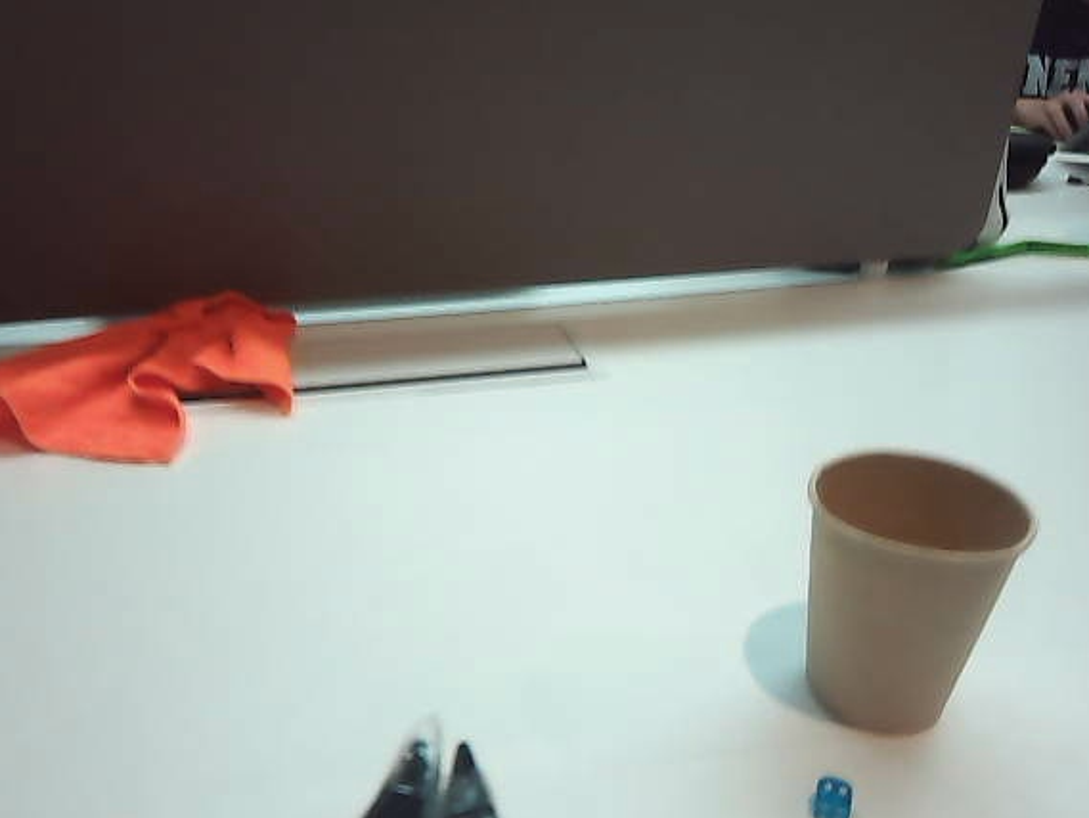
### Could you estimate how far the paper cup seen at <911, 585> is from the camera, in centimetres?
29.6 cm

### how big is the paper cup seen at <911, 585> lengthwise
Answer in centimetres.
10.9 cm

